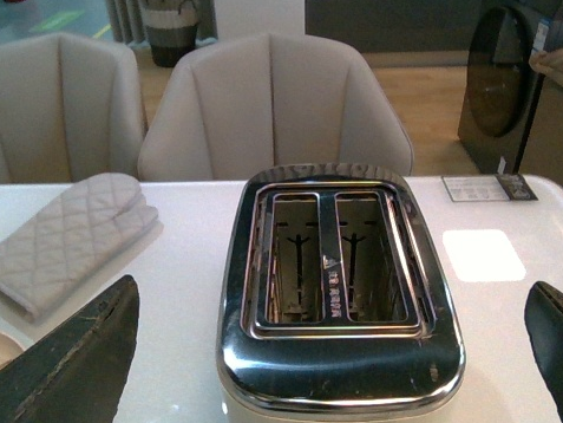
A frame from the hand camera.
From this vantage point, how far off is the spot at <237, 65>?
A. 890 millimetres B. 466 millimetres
A
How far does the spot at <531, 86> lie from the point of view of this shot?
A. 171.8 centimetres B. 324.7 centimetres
A
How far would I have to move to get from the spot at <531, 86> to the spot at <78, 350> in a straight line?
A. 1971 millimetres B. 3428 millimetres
A
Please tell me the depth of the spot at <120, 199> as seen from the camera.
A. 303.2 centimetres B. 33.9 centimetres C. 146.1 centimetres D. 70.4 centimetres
D
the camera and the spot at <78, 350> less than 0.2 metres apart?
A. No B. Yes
B
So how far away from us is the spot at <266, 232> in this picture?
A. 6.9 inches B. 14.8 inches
B
